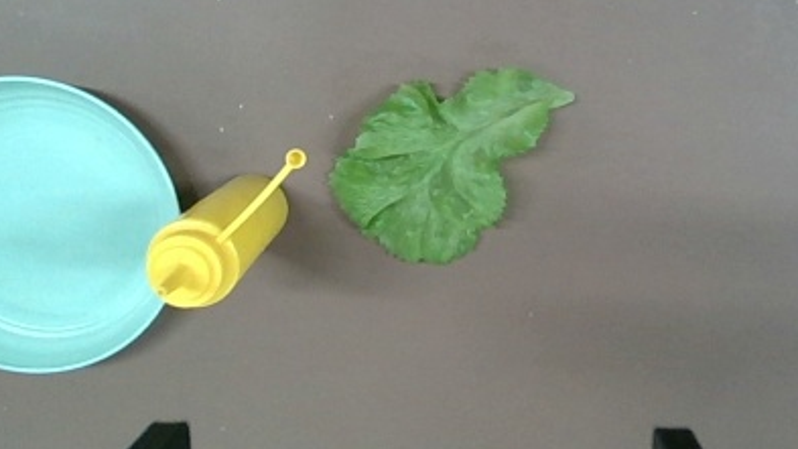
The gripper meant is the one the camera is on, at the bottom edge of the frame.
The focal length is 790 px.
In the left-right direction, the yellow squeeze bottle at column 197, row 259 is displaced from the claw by 12.7cm left.
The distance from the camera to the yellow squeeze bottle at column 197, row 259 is 38.9cm.
